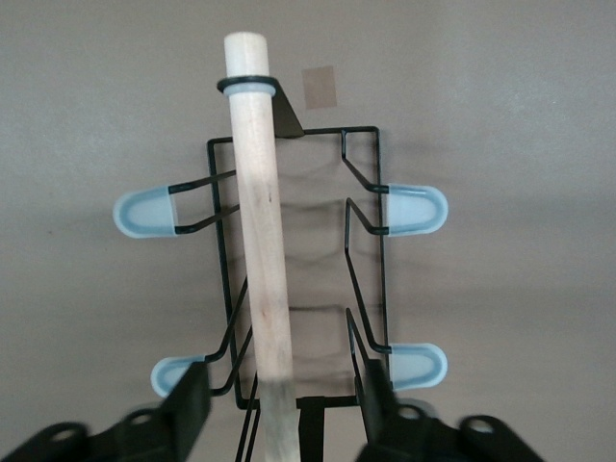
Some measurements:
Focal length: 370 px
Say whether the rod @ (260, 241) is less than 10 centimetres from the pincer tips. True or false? True.
